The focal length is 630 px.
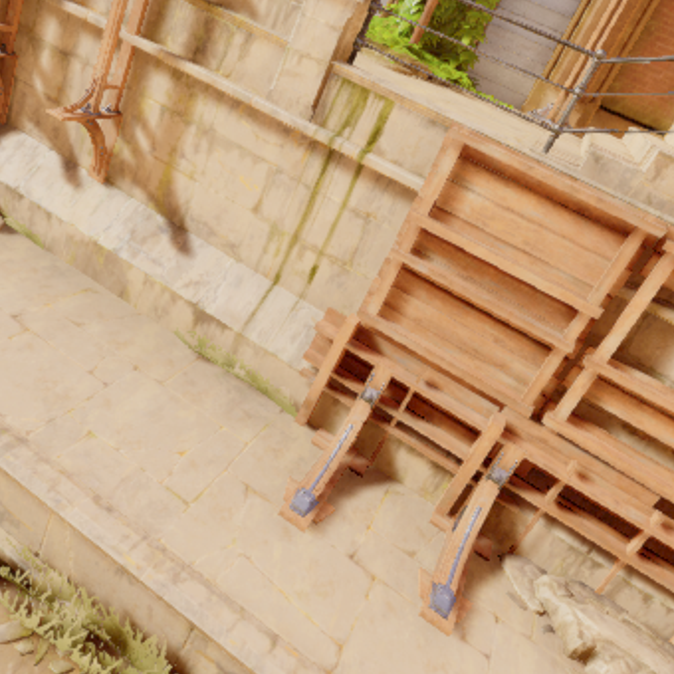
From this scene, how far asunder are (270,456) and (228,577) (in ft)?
4.84

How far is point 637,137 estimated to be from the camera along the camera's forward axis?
7504 millimetres

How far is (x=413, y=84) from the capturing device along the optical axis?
8198 mm

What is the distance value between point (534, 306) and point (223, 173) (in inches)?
142

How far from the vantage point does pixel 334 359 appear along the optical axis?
21.9 feet

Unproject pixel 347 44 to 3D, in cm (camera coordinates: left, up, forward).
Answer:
(-11, 299, 613)

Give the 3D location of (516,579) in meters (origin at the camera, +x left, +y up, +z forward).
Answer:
(-1.67, -2.24, 6.56)

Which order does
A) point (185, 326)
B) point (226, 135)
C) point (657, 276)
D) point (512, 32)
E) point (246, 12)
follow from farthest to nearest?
1. point (512, 32)
2. point (185, 326)
3. point (226, 135)
4. point (246, 12)
5. point (657, 276)

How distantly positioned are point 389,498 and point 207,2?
18.1 ft

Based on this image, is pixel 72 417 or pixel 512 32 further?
pixel 512 32

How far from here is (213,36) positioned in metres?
6.43

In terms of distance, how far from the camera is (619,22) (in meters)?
9.74

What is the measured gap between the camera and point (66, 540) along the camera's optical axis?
16.8 ft

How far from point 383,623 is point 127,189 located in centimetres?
541

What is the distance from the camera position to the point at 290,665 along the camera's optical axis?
4.84m

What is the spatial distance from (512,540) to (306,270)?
3432 millimetres

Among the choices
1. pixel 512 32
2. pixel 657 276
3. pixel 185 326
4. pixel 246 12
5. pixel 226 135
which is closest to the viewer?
pixel 657 276

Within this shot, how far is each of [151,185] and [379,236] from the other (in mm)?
2895

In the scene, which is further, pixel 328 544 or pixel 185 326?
pixel 185 326

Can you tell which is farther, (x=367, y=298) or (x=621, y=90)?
(x=621, y=90)

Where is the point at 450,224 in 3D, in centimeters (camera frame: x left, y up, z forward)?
(-109, 112, 614)

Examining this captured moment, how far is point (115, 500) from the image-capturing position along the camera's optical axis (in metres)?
5.30

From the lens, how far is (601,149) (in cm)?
604
